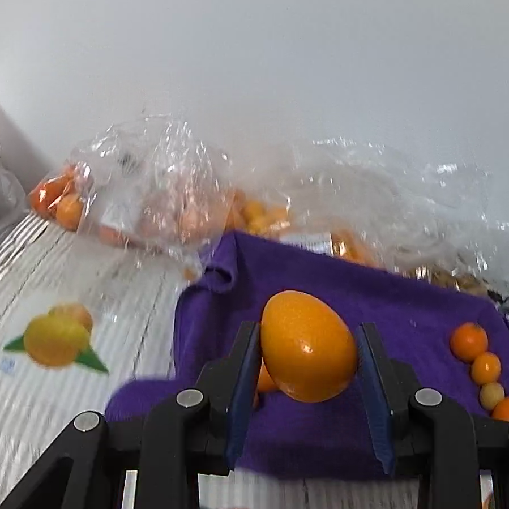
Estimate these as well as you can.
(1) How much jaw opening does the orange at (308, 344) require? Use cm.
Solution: 2.9 cm
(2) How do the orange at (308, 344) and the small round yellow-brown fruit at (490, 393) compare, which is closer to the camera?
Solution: The orange
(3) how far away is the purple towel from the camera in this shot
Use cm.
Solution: 17.9 cm
